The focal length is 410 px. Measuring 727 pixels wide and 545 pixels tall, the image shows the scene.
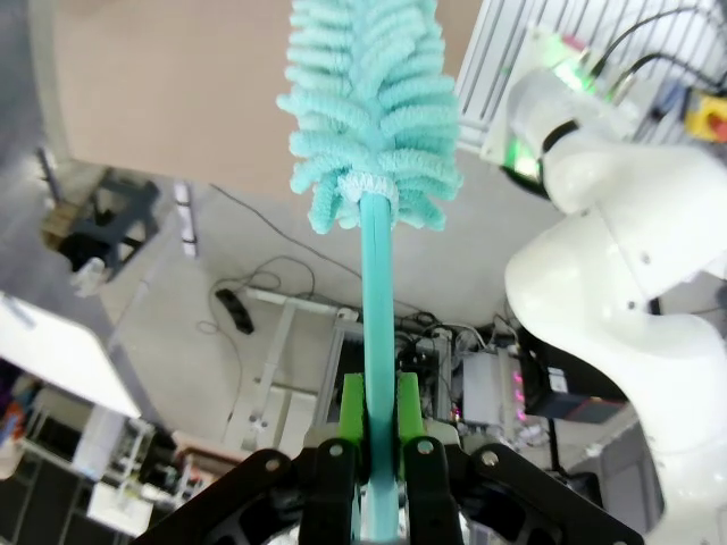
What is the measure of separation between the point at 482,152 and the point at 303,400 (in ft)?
8.484

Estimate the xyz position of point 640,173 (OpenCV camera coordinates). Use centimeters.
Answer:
(23.3, -9.2, 29.3)

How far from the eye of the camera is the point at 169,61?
0.453 meters

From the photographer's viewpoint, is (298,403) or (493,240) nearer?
(493,240)

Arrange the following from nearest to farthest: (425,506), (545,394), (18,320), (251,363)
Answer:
(425,506), (18,320), (545,394), (251,363)

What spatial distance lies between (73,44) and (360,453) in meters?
0.670

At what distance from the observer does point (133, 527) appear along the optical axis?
3.600 m

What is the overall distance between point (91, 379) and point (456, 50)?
1.551 meters

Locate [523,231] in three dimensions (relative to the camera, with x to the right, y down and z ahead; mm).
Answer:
(631, -199, 1600)

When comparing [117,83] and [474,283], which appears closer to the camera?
[117,83]

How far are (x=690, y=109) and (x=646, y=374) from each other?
49.0cm

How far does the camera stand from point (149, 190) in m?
1.710

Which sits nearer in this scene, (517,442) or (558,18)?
(558,18)

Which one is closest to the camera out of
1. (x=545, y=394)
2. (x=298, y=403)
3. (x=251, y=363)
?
(x=545, y=394)

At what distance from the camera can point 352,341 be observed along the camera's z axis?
6.490 ft

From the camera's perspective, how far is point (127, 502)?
12.377ft

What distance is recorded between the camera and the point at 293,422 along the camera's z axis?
2.921 meters

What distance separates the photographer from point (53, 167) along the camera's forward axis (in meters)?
1.711

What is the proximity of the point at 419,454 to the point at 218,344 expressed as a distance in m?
2.702

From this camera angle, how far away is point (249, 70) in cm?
46.2

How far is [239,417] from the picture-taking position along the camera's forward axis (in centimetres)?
342.6

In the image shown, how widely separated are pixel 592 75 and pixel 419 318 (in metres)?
1.640

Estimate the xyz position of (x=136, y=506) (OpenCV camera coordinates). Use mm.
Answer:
(-2729, 2677, 3785)
